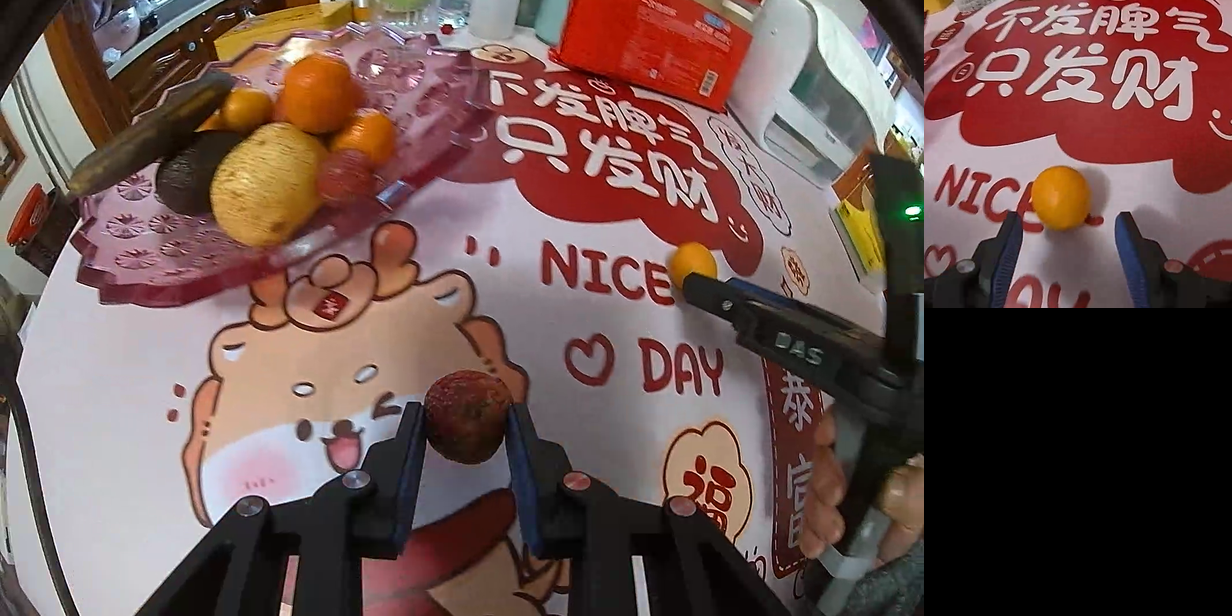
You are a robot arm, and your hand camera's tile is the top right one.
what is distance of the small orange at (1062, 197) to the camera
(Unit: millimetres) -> Close to 125 millimetres.
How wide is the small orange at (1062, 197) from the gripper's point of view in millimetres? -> That'd be about 32 millimetres.
